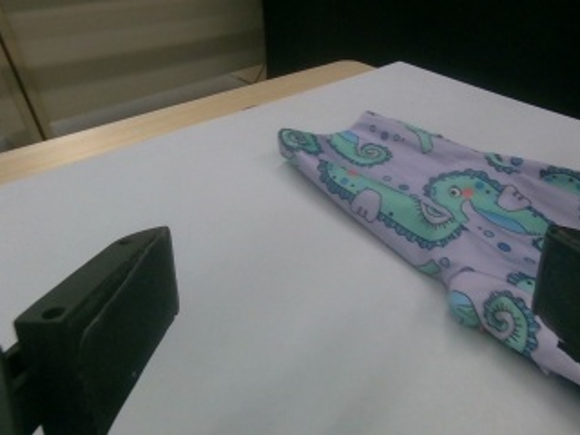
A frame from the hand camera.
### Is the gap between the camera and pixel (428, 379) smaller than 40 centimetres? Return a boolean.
True

